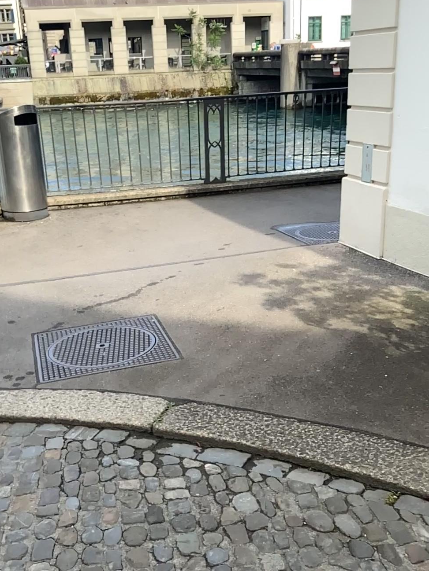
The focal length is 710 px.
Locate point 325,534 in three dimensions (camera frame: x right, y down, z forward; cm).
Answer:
(40, 89, 248)

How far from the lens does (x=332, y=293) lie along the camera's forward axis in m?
4.97

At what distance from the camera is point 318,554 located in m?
2.37

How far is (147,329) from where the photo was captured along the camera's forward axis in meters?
4.48

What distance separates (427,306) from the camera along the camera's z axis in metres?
4.58

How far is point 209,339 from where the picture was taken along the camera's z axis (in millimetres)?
4259

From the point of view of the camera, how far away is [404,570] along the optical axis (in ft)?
7.37

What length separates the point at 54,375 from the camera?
12.9 ft

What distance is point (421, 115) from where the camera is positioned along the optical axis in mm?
5081

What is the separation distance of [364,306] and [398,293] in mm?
356

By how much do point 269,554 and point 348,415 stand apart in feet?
3.41

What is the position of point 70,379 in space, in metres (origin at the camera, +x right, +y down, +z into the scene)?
(-0.80, 0.52, 3.88)

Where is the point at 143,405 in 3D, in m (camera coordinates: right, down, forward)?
(-0.36, 0.61, 3.53)

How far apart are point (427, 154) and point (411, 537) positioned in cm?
322

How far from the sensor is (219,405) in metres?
3.46
